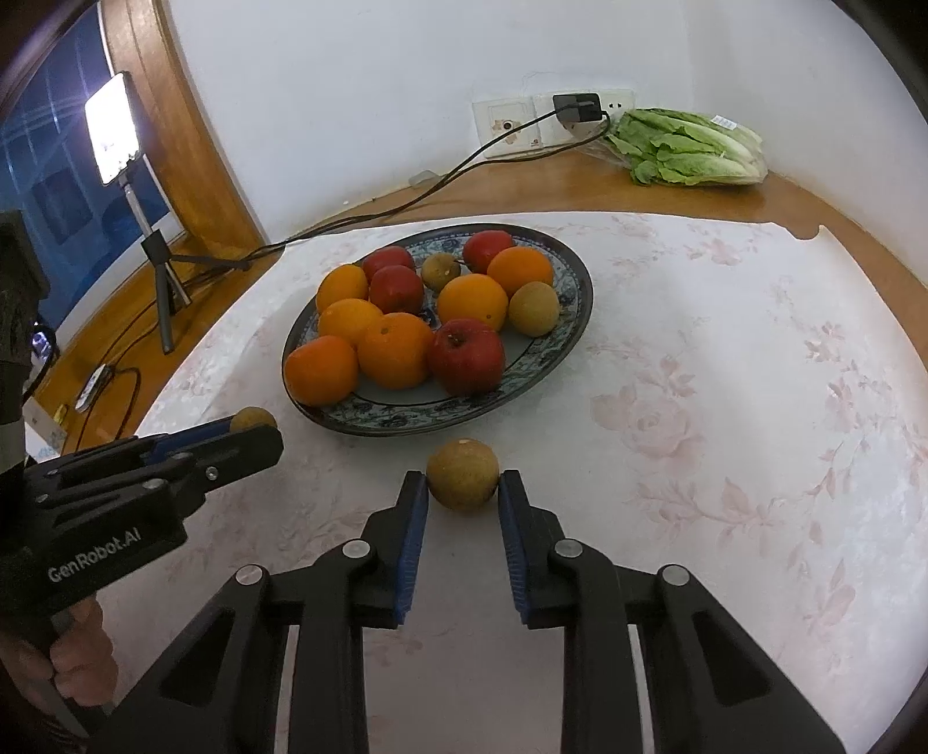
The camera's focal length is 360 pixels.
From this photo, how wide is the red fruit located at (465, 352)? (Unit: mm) 30
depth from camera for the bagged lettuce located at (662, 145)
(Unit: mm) 276
